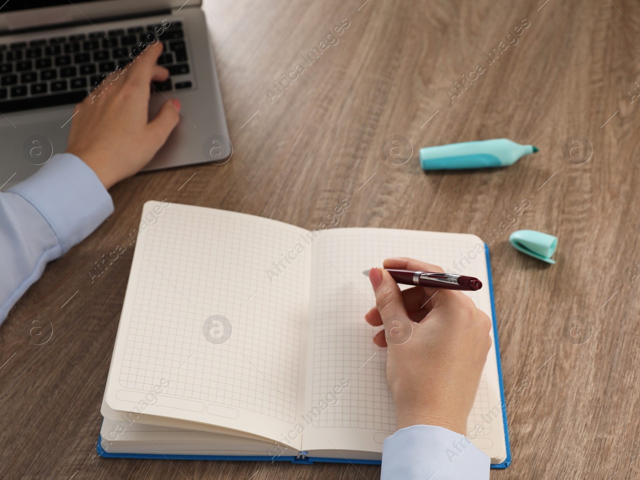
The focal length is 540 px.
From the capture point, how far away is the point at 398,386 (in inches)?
27.1

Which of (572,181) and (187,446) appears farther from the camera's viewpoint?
(572,181)

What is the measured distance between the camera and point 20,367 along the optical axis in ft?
2.39

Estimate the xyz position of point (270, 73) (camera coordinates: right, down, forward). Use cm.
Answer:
(-9, -32, 104)

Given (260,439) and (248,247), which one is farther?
(248,247)

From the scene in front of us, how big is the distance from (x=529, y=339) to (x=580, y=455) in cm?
16

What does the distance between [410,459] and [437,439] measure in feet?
0.13

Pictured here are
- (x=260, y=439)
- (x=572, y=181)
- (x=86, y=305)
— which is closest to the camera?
(x=260, y=439)

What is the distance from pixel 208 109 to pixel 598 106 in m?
0.71

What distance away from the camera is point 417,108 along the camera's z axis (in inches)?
39.4

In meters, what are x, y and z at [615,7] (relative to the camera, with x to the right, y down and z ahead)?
(0.61, -0.48, 1.14)

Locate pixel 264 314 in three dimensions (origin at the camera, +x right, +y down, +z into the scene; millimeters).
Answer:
(-76, 102, 739)

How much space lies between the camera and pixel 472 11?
113cm

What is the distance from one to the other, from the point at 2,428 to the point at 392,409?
500 mm

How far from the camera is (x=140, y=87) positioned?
3.01 feet

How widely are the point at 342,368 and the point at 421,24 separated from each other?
74 cm

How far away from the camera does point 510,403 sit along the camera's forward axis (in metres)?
0.73

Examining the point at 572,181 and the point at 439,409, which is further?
the point at 572,181

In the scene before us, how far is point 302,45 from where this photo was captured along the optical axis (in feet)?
3.53

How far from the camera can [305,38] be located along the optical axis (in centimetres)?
108

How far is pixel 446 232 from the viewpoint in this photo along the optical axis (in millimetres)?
868

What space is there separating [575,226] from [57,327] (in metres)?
0.80

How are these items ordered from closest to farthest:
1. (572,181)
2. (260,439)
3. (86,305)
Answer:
1. (260,439)
2. (86,305)
3. (572,181)
